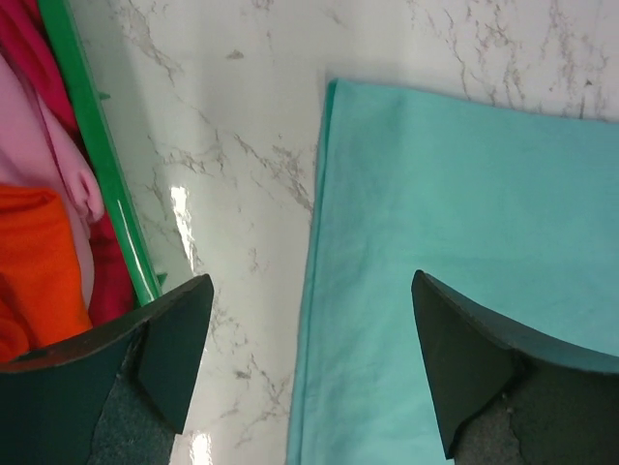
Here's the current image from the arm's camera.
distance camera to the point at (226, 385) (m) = 0.318
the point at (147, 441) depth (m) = 0.091
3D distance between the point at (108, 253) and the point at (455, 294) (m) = 0.227
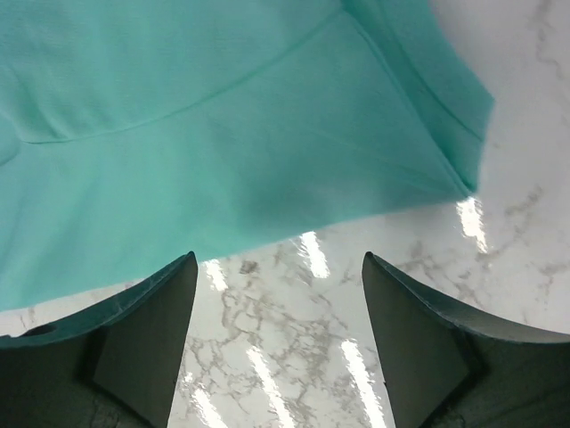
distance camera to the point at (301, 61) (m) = 0.151
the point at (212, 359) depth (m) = 0.245
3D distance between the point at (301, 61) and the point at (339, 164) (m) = 0.048
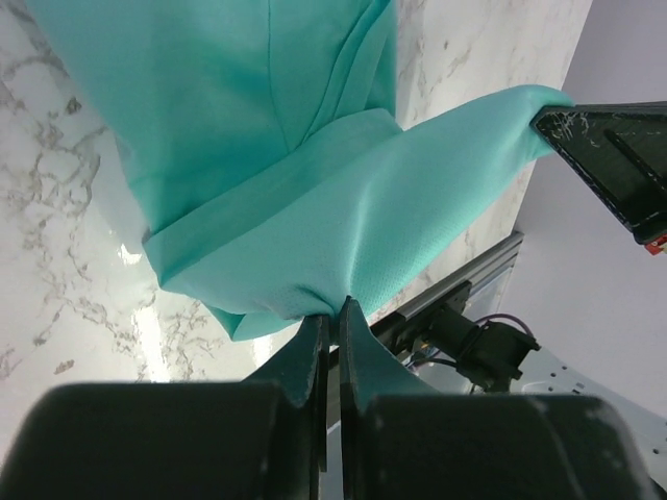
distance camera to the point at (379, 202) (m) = 0.167
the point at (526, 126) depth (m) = 0.226
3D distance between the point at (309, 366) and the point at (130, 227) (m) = 0.188
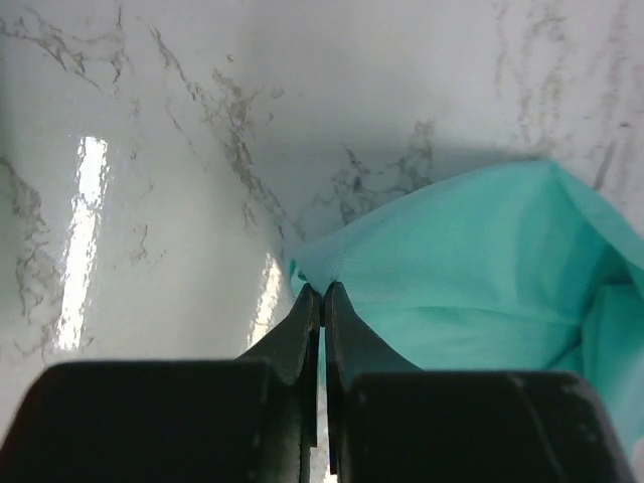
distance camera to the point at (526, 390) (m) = 0.032
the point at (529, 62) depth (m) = 0.232
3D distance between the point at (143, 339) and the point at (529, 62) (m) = 0.269
